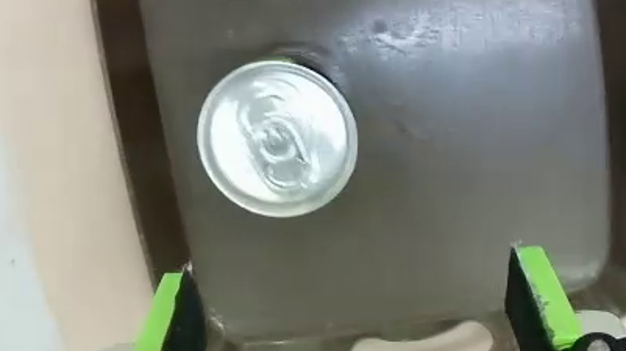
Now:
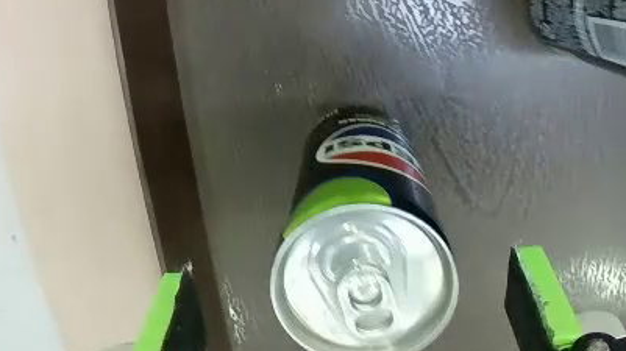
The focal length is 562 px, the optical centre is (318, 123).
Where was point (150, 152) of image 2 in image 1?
[118, 91]
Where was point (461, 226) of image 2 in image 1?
[400, 157]
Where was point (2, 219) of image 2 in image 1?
out of view
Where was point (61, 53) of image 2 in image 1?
[45, 18]
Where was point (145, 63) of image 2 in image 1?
[115, 16]
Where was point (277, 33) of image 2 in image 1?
out of view
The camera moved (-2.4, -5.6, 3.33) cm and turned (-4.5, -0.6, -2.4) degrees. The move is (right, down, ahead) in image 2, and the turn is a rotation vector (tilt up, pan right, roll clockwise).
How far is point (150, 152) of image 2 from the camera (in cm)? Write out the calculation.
In image 1: (118, 91)
Lens distortion: too large to triangulate
Depth ≈ 24.7 cm
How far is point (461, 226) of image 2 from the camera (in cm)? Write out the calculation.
In image 1: (400, 157)
Lens distortion: small
Without the rotation = (400, 157) rotated by (4.5, 0.6, 2.4) degrees = (405, 116)
Disparity in y = 116 - 226 = -110 px
Pixels from centre = 116 - 123 = -7 px
Depth = (focal length * move down - pixels from centre * move ahead) / disparity = (562 * (-5.6) - (-7) * 3.33) / (-110) = (-3147.2 - (-23.31)) / (-110) = -3123.89 / (-110) = 28.4 cm
